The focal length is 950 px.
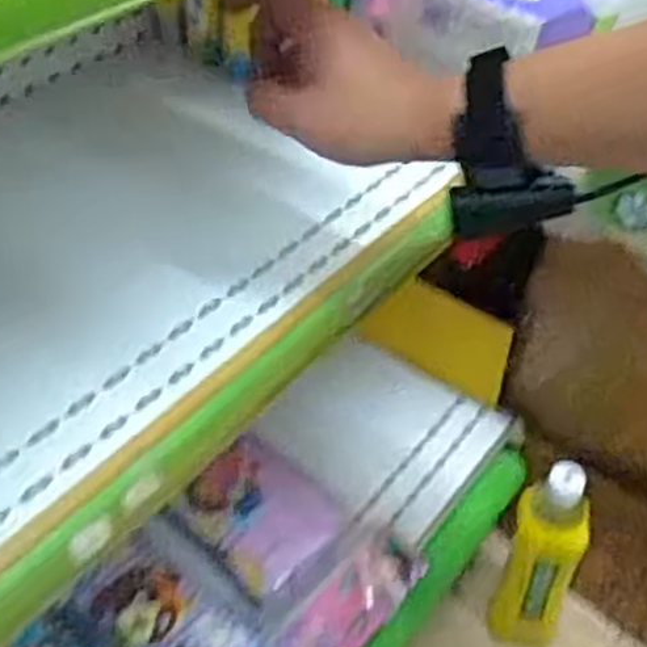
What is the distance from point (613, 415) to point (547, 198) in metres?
0.42

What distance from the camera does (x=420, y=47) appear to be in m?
0.76

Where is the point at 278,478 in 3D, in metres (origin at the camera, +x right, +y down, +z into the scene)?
(-0.037, 0.127, 0.820)

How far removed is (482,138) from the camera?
0.48 metres

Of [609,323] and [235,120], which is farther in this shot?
[609,323]

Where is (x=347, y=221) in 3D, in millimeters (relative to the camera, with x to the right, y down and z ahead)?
(16, -71, 653)

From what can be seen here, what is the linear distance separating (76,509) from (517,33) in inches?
19.27

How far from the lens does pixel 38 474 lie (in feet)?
1.61

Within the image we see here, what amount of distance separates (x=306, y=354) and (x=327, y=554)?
0.26 meters

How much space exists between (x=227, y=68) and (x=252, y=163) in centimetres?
9.6

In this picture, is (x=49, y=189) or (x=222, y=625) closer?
(x=49, y=189)

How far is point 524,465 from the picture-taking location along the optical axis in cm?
94.9

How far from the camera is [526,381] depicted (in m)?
0.92

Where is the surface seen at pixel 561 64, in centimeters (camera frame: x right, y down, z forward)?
(11.8, -12.8, 45.6)

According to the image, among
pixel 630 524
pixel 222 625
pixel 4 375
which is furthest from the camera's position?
pixel 630 524

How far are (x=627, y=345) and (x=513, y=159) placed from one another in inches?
15.57

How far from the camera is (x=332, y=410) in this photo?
0.88 meters

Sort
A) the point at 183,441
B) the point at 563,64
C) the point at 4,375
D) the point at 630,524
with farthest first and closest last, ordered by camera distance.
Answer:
the point at 630,524 > the point at 4,375 > the point at 183,441 > the point at 563,64

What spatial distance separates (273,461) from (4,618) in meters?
0.39

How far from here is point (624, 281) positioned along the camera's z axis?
0.79 meters

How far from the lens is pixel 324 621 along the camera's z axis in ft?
2.49

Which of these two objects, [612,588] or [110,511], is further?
[612,588]

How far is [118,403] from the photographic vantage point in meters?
0.52
